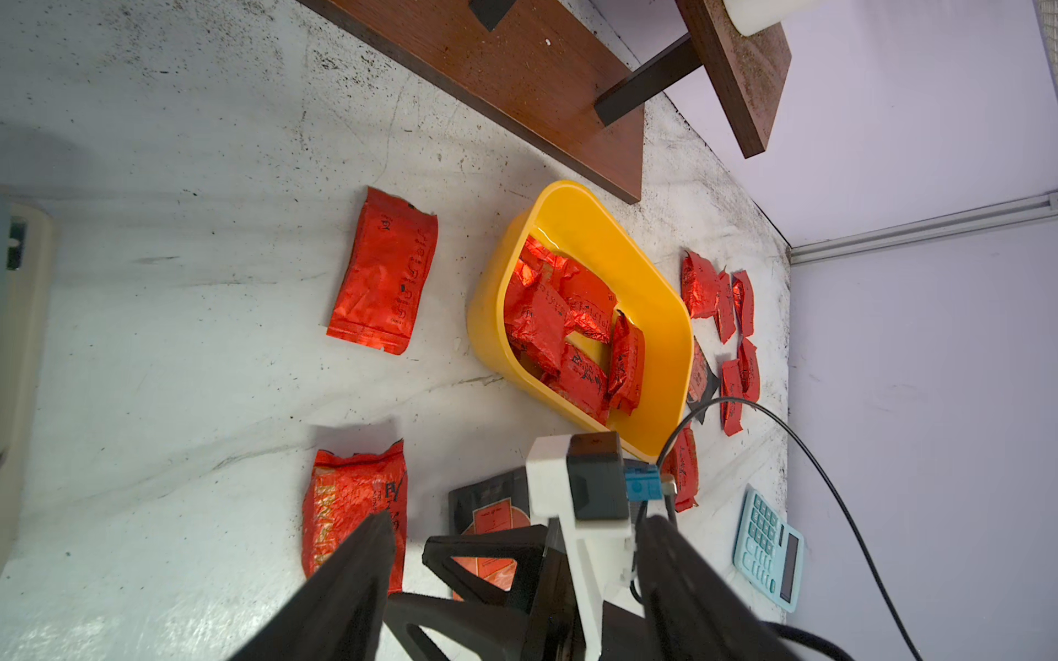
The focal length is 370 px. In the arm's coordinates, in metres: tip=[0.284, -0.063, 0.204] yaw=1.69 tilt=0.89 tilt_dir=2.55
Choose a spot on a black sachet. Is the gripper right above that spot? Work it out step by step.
Black sachet: pixel (486, 510)
Where the gripper would land: (340, 449)
Offset right in the image ≈ 0.112 m
Offset up in the image ≈ -0.055 m
Image right, in the arm's axes = (cos(yaw), sin(yaw)) = (cos(1.69), sin(1.69)) = (-0.119, 0.993)
Image up, in the arm's axes = (-sin(yaw), cos(yaw)) = (-0.993, -0.119)
Move = offset right × image right + offset up × image up = 0.112 × (-0.119, 0.993) + (-0.055) × (-0.993, -0.119) = (0.041, 0.118) m
New position = tip + move = (0.284, -0.063) + (0.041, 0.118) = (0.325, 0.055) m
Distance to move = √(0.041² + 0.118²) = 0.125 m
Lined up (within 0.02 m)? 0.125 ≥ 0.02, so no
